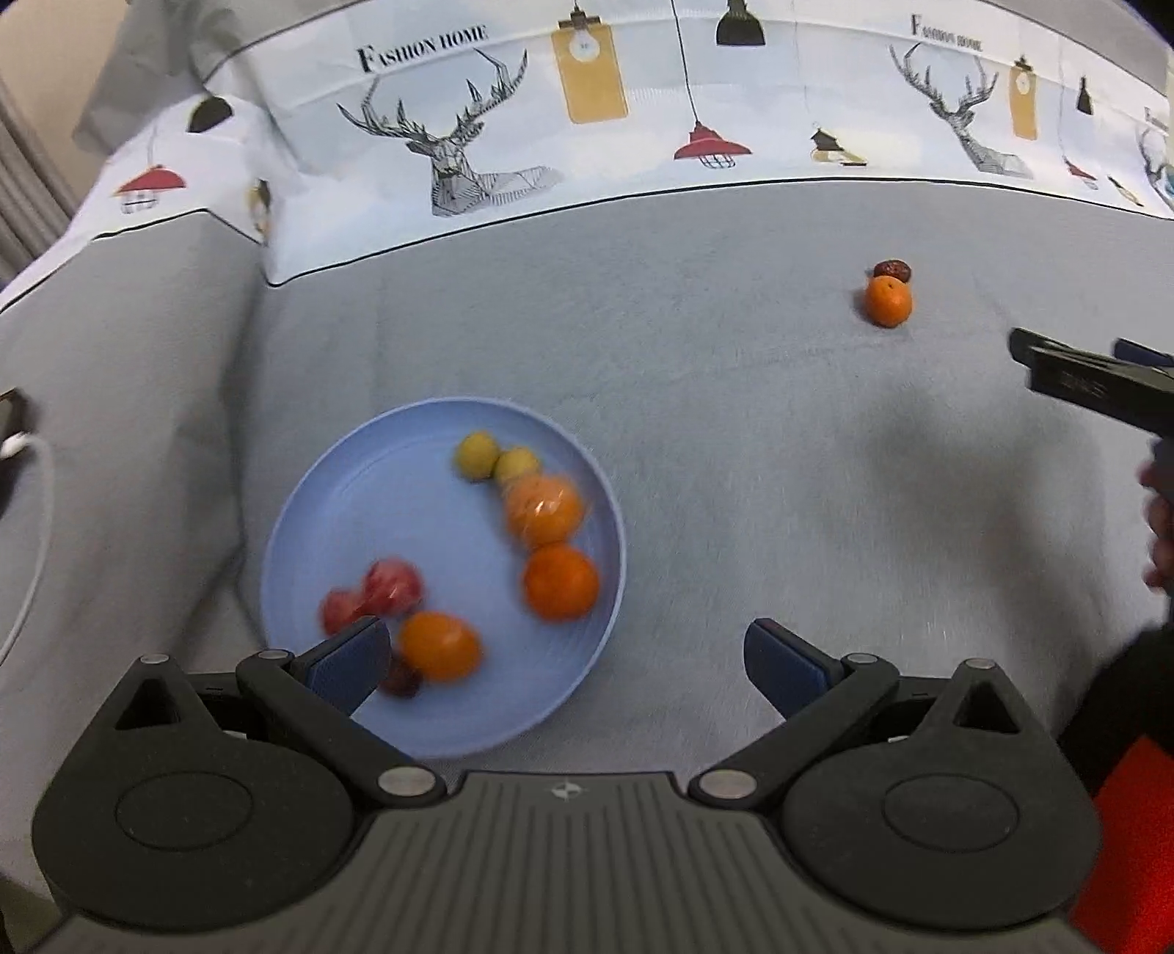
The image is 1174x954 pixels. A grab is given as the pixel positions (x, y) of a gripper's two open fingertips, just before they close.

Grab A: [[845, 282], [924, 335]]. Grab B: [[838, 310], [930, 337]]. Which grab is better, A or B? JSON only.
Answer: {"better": "A", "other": "slips"}

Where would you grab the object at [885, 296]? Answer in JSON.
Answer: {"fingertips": [[850, 290], [920, 325]]}

